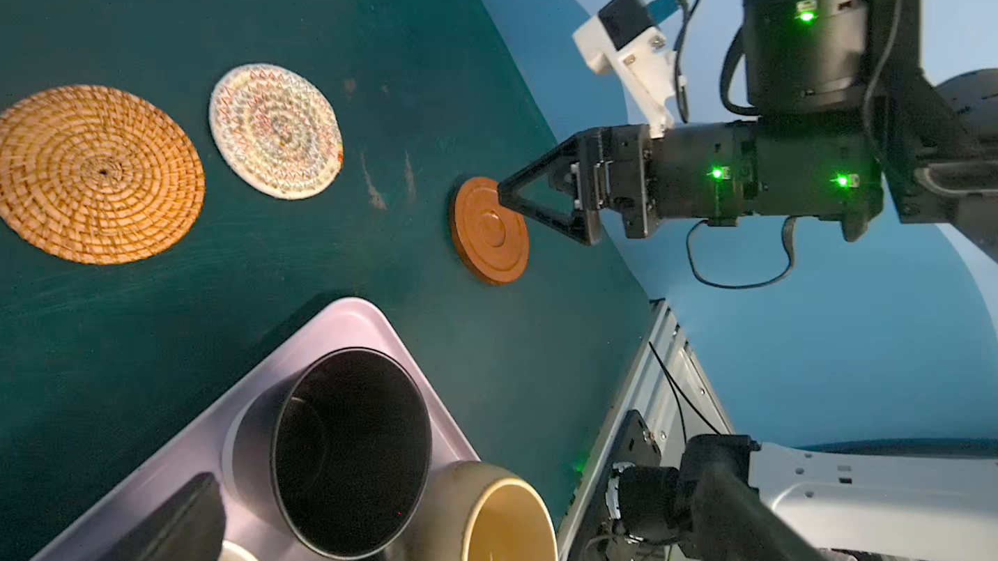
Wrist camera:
> Horizontally speaking, is the black cup located at <331, 449> right of the tool tip? Return a boolean.
false
> To get my fingers lined up with the brown coaster located at <489, 232>, which way and how far do I move sideways, in meters?
right 0.037 m
> How much reach is still needed along the approach axis to get level with the brown coaster located at <489, 232>, in meters?
0.367 m
> From where this photo was taken, how far away is the black cup located at <331, 449>, in meters?
0.303 m
> After a 0.084 m push forward along its pointing axis, is the end effector still shy of the orange woven coaster located at <89, 171>? Return a boolean.
true
> left shift needed to align gripper with the orange woven coaster located at <89, 171>? Return a boolean.
true
